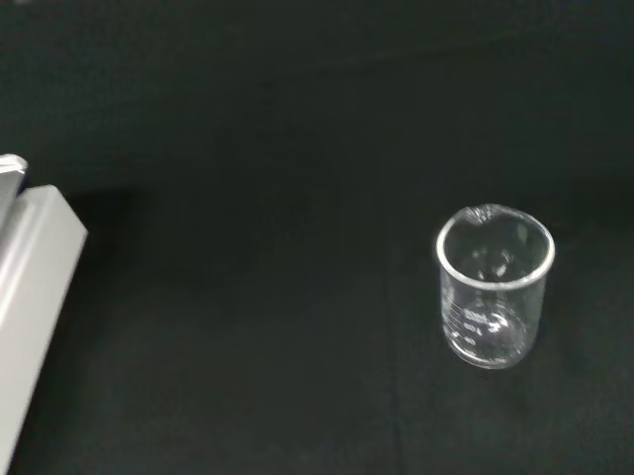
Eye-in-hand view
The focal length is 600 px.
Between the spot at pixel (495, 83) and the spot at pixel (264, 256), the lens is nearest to the spot at pixel (264, 256).
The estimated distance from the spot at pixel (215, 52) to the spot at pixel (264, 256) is 301 millimeters.
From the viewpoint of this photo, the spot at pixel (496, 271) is 336 millimeters away.
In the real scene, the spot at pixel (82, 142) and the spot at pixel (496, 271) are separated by 404 millimeters, point to point.
